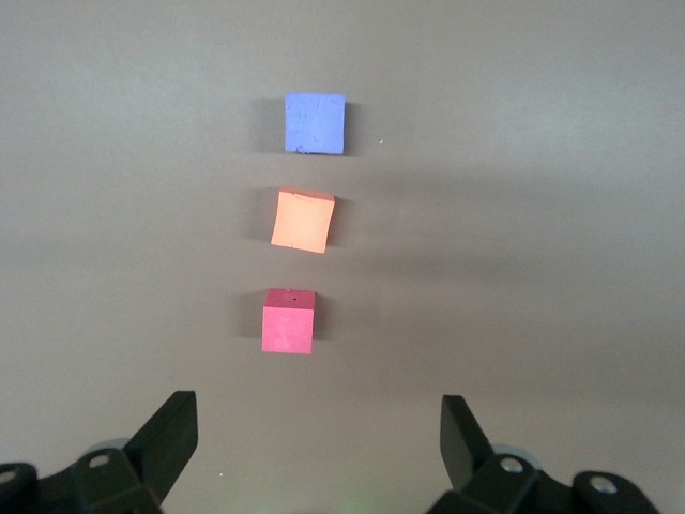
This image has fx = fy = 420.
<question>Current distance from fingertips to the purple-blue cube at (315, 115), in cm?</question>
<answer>34.3 centimetres</answer>
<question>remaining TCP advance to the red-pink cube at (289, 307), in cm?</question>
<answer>32.7 centimetres</answer>
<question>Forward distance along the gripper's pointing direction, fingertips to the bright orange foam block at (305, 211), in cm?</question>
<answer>30.5 centimetres</answer>
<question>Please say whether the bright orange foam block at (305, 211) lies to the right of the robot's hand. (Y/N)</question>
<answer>N</answer>
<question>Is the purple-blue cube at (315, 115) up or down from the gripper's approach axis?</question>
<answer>up</answer>
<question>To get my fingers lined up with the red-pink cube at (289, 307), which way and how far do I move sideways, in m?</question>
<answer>left 0.057 metres</answer>
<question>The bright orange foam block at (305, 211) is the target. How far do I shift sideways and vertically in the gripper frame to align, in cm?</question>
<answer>left 3.5 centimetres; up 9.1 centimetres</answer>
